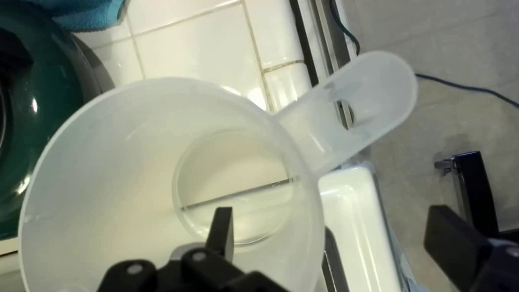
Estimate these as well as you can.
Suppose the handle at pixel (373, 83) gets nudged to the right in the picture; would it end up more centred? no
If the handle were pushed sideways until it fit snugly against the green kettle, which way would it travel in the photo, left or right? left
Cutting a taut straight cable from the camera to each object, which object, the green kettle or the handle, gets the shorter cable? the handle
Suppose the green kettle and a cup placed at the exact middle of the image trade positions. Which way does the green kettle travel, left or right? right
